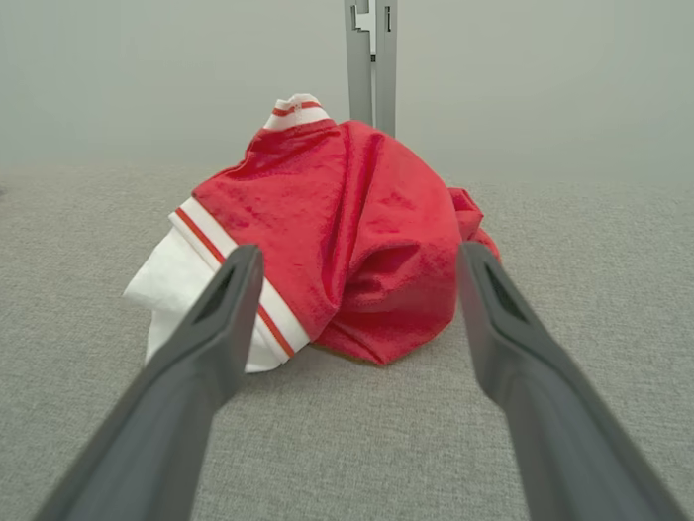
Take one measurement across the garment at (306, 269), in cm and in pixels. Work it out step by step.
Actual size ≈ 14.5 cm
Opposite edges: (191, 195), (422, 343)
Apparent size = sqrt((422 - 191)^2 + (343 - 195)^2) = 274 px
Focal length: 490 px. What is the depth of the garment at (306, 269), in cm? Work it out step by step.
Depth = focal length * actual size / apparent size = 490 * 14.5 / 274 = 25.9 cm
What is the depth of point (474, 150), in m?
0.80
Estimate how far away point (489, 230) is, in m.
0.39
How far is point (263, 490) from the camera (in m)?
0.21
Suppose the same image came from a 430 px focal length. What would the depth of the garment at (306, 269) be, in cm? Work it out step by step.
Depth = focal length * actual size / apparent size = 430 * 14.5 / 274 = 22.8 cm
